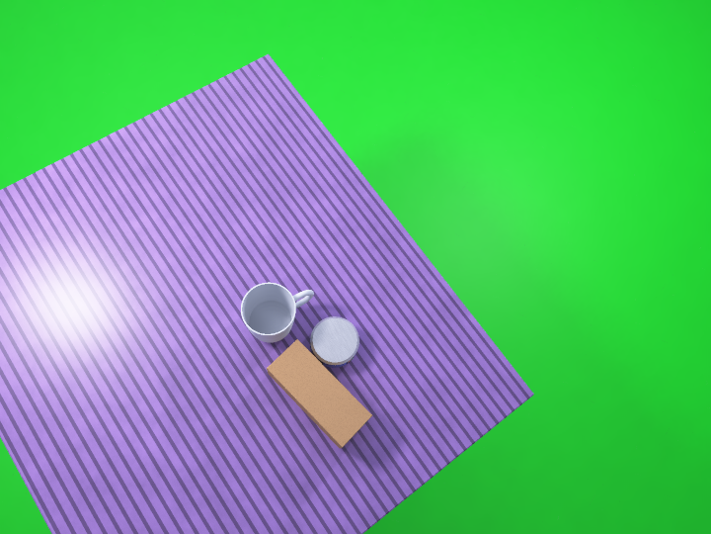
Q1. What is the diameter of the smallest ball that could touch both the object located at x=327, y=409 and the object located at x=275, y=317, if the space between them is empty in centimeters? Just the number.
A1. 2.2

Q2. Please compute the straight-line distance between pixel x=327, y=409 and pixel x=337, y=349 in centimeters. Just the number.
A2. 10.8

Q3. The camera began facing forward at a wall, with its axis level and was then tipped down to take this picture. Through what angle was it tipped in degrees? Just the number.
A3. 70

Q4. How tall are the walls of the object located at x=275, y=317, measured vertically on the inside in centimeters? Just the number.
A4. 8.3

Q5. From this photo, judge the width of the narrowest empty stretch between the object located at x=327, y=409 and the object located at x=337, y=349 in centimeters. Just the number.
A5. 0.6

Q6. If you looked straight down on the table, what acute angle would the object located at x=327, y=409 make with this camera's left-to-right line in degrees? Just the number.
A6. 45

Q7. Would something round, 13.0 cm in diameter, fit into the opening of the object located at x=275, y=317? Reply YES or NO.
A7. NO

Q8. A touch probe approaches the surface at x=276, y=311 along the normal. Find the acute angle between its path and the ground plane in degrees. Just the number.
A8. 90

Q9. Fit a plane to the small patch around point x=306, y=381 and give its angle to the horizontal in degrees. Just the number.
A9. 0

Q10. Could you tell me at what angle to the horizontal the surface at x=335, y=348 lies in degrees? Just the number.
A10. 0

